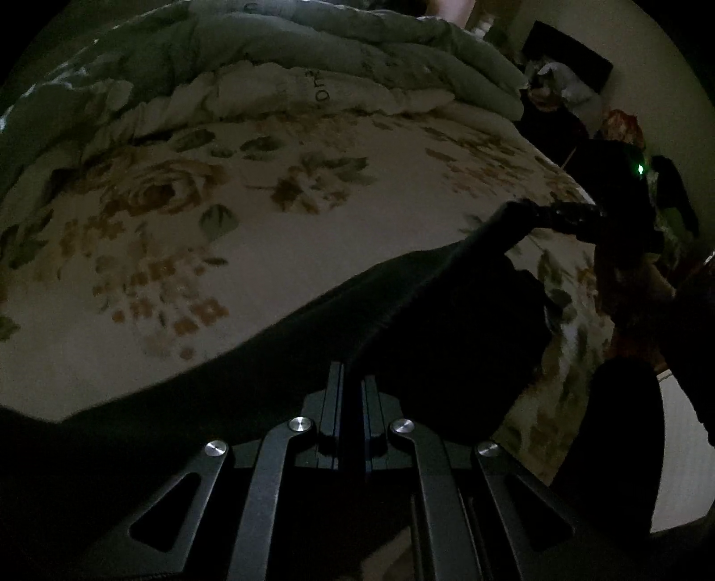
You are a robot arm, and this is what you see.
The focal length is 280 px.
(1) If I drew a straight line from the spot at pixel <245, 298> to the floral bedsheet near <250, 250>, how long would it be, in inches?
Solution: 2.1
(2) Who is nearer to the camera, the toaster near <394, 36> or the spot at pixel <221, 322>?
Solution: Not in the image.
